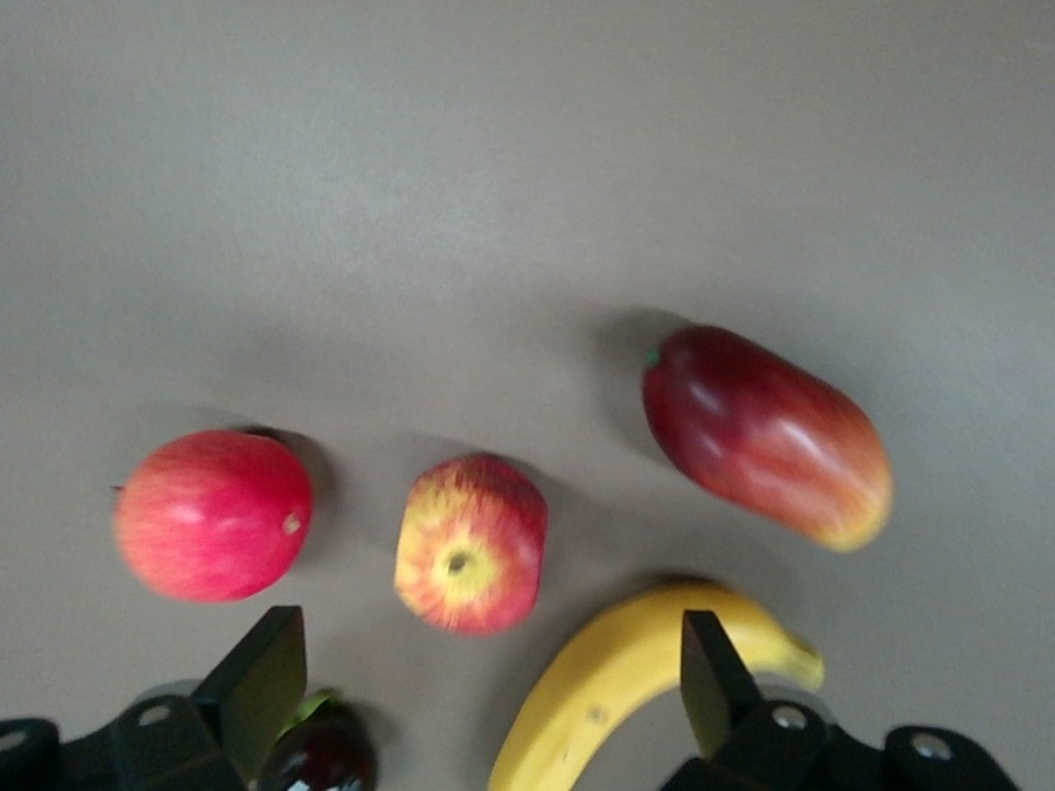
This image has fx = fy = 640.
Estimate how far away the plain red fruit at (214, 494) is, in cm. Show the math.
Physical size ≈ 7.4 cm
Opposite edges: (214, 430), (214, 602)
Size in pixels = 602 - 430 = 172 px
Depth = focal length · physical size / size in pixels = 640 · 7.4 / 172 = 27.5 cm
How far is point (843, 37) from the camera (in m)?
0.271
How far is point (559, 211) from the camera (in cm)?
29.2
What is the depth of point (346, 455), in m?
0.321
